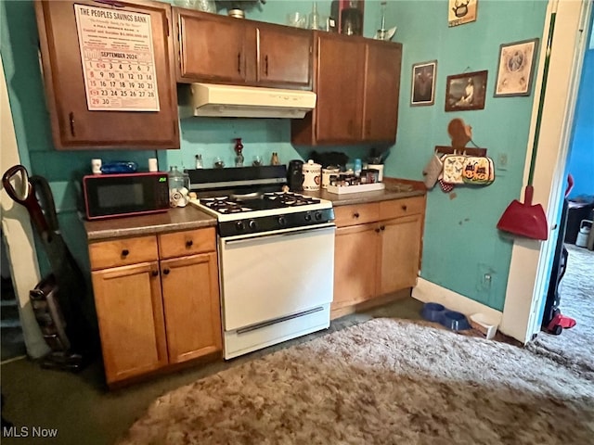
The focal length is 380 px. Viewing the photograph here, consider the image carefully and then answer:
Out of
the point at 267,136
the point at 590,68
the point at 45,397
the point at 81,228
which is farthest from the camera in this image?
the point at 590,68

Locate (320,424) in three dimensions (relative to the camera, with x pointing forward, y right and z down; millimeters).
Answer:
(1892, 117, 1002)

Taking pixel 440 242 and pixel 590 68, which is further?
pixel 590 68

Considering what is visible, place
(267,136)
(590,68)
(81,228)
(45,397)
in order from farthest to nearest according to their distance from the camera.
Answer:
(590,68), (267,136), (81,228), (45,397)

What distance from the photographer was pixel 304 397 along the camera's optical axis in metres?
2.08

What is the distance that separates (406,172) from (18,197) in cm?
276

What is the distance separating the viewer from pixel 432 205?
10.2 ft

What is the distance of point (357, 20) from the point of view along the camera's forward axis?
2971 millimetres

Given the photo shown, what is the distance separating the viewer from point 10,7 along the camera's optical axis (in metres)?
2.04

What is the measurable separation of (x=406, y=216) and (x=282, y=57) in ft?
5.00

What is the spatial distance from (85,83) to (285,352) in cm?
194

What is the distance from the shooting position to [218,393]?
210 centimetres

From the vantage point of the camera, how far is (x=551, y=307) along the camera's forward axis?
8.93ft

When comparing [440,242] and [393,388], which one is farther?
[440,242]

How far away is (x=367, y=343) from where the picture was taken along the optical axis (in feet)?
8.49

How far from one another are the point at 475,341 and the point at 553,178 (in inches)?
46.3

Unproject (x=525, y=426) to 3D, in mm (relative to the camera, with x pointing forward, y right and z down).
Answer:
(1878, 1127, 1009)

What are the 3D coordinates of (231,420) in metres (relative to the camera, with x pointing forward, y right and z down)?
(1.91, -0.33, 1.00)

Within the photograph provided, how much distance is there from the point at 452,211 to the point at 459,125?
0.65 m

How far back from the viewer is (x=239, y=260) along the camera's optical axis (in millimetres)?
2225

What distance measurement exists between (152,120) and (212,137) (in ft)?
1.87

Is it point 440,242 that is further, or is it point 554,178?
point 440,242

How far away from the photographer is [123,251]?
75.8 inches
